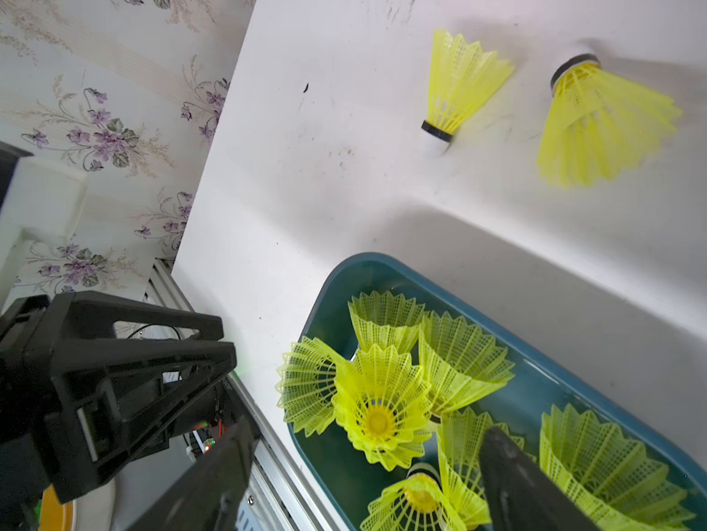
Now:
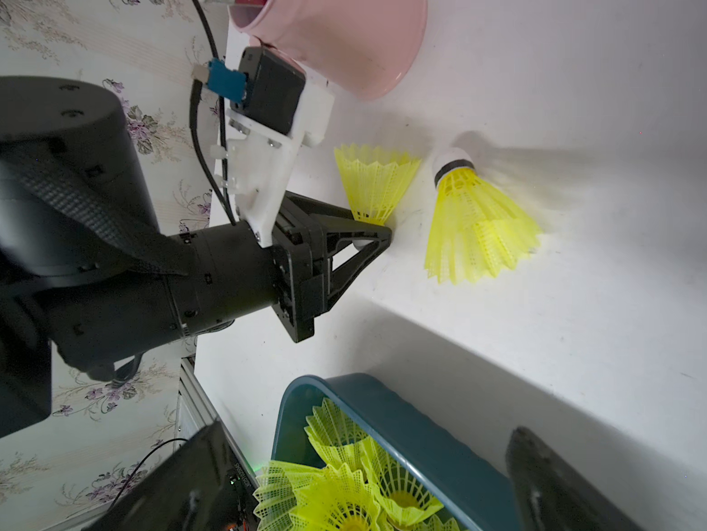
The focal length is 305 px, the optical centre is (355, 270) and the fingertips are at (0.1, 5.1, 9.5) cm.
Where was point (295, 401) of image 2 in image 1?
[347, 278]
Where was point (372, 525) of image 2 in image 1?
[402, 412]
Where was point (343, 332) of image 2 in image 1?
[385, 236]
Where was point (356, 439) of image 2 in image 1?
[410, 324]
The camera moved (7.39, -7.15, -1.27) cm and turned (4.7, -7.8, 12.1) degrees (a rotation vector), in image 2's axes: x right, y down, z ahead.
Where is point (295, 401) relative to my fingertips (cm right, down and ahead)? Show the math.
In image 1: (347, 278)
Lens distortion: small, but non-square pixels can throw off triangulation
Estimated depth ≈ 25.5 cm
Right of the camera ≈ -5.0 cm
Down from the camera ≈ 10.2 cm
From the fingertips = (right, down, depth) - fingertips = (-5.0, 10.2, 25.5) - (0.1, 5.1, 9.5) = (-5.1, 5.1, 16.0) cm
Would the fingertips close on that exact spot? no
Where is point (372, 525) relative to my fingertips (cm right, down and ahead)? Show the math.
In image 1: (402, 412)
Lens distortion: small
With the camera's turn undone = (402, 412) rotated by (-4.7, 7.8, -12.1) degrees = (483, 431)
Disparity in x = 483 - 372 = 111 px
Pixels from centre = 483 - 355 = 128 px
Depth = (focal length · move right - pixels from centre · move ahead) / disparity = (305 · 7.39 - 128 · (-1.27)) / 111 = (2253.95 - (-162.56)) / 111 = 2416.51 / 111 = 21.8 cm
Right of the camera ≈ 1.2 cm
Down from the camera ≈ 17.1 cm
From the fingertips = (right, down, depth) - fingertips = (1.2, 17.1, 21.8) - (0.1, 5.1, 9.5) = (1.1, 12.0, 12.3) cm
Would the fingertips close on that exact spot? no
